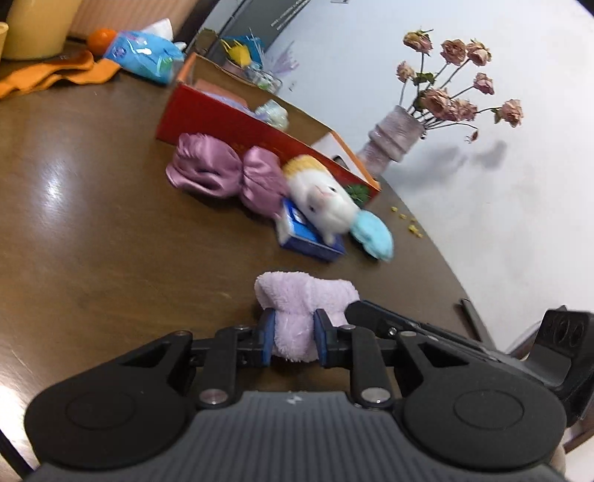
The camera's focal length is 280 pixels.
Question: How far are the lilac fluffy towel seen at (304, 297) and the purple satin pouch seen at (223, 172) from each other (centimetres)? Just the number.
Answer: 14.2

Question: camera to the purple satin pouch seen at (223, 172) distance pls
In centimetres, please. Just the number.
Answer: 23.2

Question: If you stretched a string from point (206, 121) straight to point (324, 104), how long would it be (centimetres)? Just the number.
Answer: 140.2

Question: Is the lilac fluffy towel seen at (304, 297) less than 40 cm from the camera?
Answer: yes

